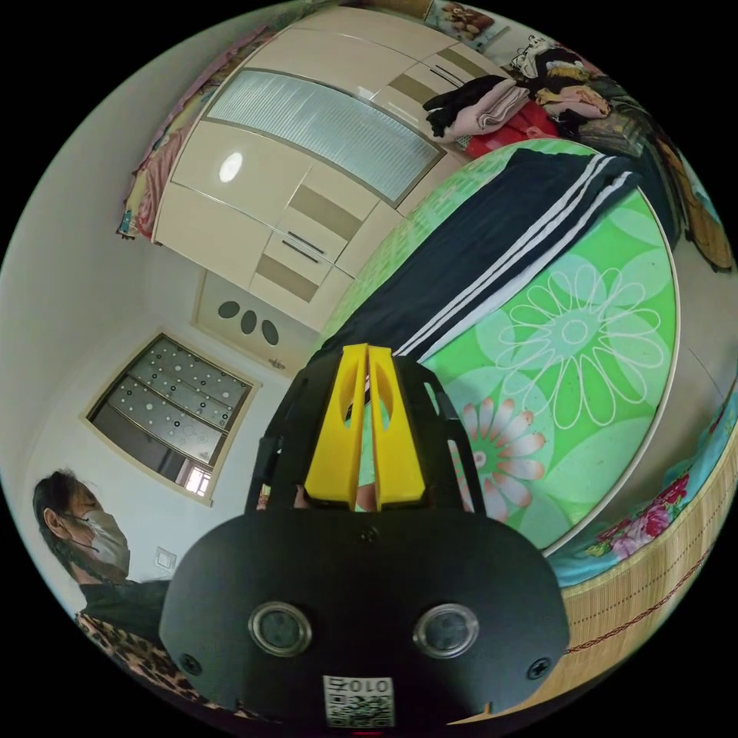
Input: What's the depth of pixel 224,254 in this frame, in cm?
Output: about 105.6 centimeters
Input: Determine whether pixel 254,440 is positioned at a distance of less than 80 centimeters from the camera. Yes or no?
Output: no
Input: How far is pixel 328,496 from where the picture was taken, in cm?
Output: about 6.0 centimeters
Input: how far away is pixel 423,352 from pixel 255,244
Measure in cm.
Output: about 135.4 centimeters
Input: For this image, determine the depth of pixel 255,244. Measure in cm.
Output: about 104.6 centimeters
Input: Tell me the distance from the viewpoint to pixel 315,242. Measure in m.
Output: about 1.070 meters
